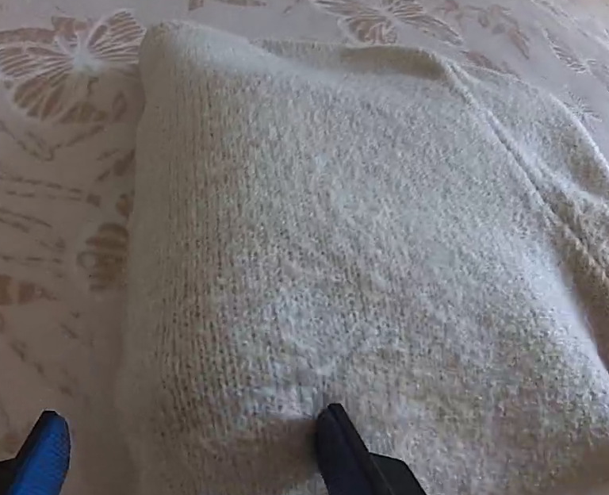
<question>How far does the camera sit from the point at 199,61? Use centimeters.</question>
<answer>20.3 centimeters</answer>
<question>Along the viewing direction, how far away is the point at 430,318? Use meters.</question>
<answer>0.140 meters</answer>
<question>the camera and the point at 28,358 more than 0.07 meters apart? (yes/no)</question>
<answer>yes</answer>
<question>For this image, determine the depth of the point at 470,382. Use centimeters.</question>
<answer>13.7 centimeters</answer>
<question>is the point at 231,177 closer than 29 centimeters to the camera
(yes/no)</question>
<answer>yes</answer>
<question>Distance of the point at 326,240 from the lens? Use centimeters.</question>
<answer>14.2 centimeters</answer>
